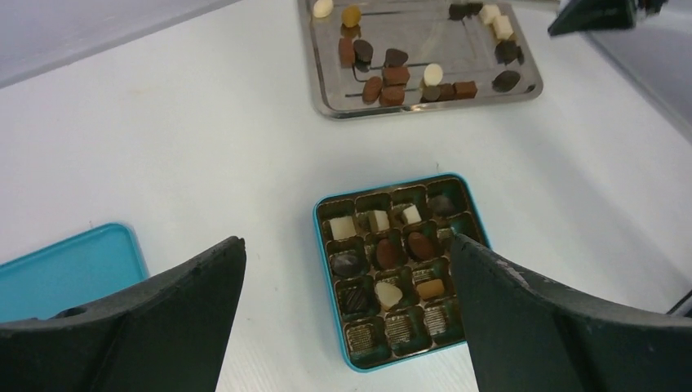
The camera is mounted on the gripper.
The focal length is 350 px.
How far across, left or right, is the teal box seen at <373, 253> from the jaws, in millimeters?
It comes to 28 mm right.
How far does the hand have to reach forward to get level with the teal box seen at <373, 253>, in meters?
Still 0.129 m.
